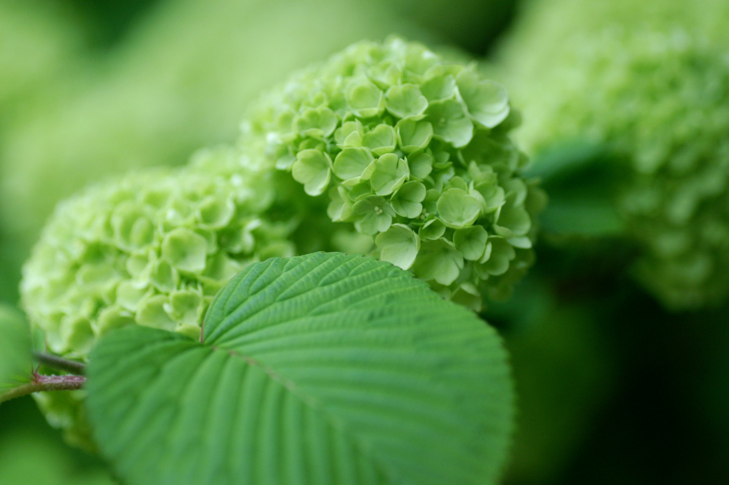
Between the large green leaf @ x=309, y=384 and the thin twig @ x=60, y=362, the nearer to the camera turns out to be the large green leaf.
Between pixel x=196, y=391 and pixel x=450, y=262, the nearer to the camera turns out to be pixel x=196, y=391.
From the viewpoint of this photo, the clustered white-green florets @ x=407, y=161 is 7.4 inches away.
